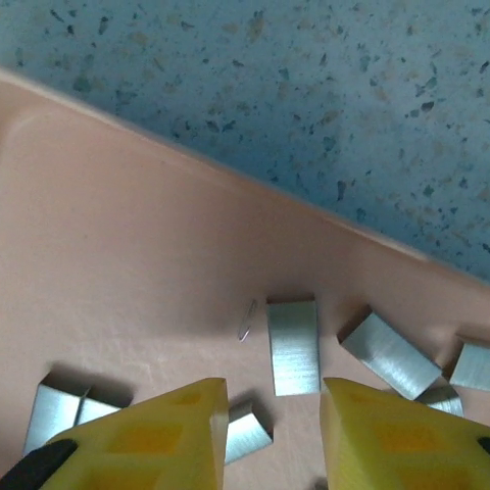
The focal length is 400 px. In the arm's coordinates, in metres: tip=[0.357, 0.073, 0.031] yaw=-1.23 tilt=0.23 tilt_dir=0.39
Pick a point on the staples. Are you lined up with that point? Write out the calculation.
Staples: at (292, 348)
Spot straight below the gripper: (274, 366)
Offset right in the picture ~ 0.005 m
Offset up in the picture ~ 0.005 m
Picture right, in the arm's axes = (cos(yaw), sin(yaw)) = (cos(-1.23), sin(-1.23)) = (0.334, -0.942)
Picture up, in the arm's axes = (-sin(yaw), cos(yaw)) = (0.942, 0.334)
Move = offset right * picture right + offset up * picture up = 0.005 * (0.334, -0.942) + 0.005 * (0.942, 0.334) = (0.006, -0.003) m
Target = tip + move = (0.357, 0.073) + (0.006, -0.003) = (0.363, 0.070) m
Length of the move = sqrt(0.006**2 + (-0.003)**2) = 0.007 m
Lined up (within 0.02 m)? 0.007 < 0.02, so yes
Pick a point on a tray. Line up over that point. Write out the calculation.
Tray: at (92, 255)
Spot straight below the gripper: (274, 366)
Offset right in the picture ~ -0.048 m
Offset up in the picture ~ 0.030 m
Picture right, in the arm's axes = (cos(yaw), sin(yaw)) = (cos(-1.23), sin(-1.23)) = (0.334, -0.942)
Picture up, in the arm's axes = (-sin(yaw), cos(yaw)) = (0.942, 0.334)
Move = offset right * picture right + offset up * picture up = -0.048 * (0.334, -0.942) + 0.030 * (0.942, 0.334) = (0.012, 0.055) m
Target = tip + move = (0.357, 0.073) + (0.012, 0.055) = (0.369, 0.128) m
Length of the move = sqrt(0.012**2 + 0.055**2) = 0.056 m
Lined up already (within 0.02 m)? 0.056 >= 0.02, so no
